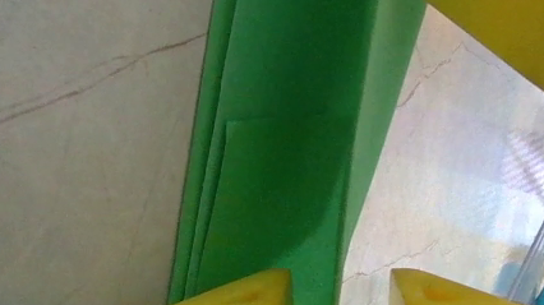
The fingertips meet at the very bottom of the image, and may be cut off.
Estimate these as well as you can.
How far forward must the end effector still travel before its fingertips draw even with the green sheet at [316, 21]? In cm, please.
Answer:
~2.0 centimeters
